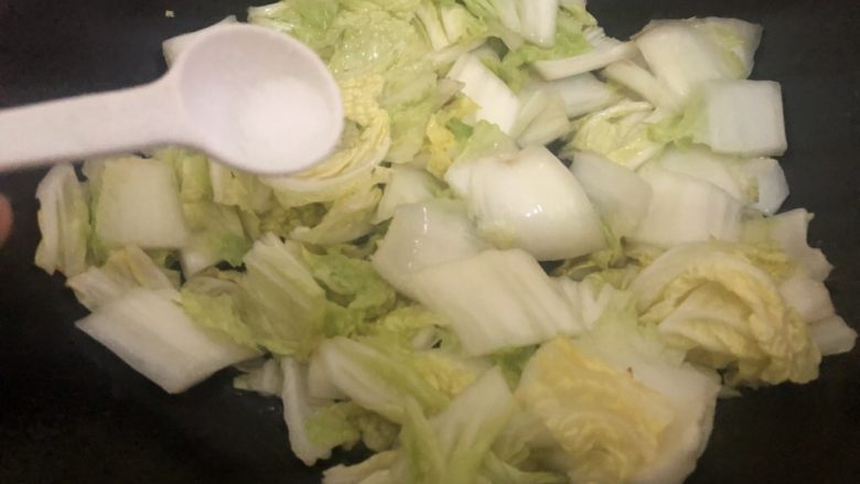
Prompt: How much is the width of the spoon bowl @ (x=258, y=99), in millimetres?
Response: 35 millimetres

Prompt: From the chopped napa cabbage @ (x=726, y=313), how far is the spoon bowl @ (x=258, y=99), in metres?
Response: 0.136 metres

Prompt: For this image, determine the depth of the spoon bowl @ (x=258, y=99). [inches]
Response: 12.2 inches

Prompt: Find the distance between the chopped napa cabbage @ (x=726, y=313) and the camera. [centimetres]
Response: 32.9 centimetres

